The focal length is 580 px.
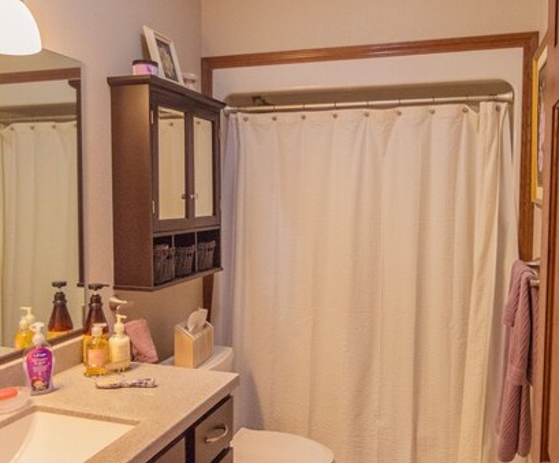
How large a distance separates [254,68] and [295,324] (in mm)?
1245

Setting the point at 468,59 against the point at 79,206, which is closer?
the point at 79,206

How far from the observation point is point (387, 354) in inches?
104

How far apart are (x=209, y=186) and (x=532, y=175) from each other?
1317 mm

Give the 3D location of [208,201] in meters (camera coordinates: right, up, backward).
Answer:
(-0.32, 0.13, -2.53)

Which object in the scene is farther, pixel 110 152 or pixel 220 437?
pixel 110 152

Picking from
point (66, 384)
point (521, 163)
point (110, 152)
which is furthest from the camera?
point (521, 163)

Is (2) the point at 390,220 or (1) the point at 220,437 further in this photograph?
(2) the point at 390,220

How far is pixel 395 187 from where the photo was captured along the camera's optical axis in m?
2.62

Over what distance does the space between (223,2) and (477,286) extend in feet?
5.82

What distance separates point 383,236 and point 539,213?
2.11 feet

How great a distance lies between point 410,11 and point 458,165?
712 mm

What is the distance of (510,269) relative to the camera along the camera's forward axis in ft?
8.20

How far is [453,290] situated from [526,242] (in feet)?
1.17

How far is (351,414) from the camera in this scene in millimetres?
2689

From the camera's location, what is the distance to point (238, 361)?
2.85m

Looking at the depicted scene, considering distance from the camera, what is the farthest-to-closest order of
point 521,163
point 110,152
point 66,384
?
point 521,163 → point 110,152 → point 66,384

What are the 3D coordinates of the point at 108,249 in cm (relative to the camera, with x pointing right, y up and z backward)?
(-62, -6, -206)

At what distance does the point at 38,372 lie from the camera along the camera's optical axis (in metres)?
1.55

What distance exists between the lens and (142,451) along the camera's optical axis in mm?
1232

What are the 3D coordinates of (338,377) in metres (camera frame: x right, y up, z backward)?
(0.27, -0.68, -2.71)

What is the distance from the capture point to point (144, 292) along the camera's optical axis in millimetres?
2296

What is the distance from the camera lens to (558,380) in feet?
2.87
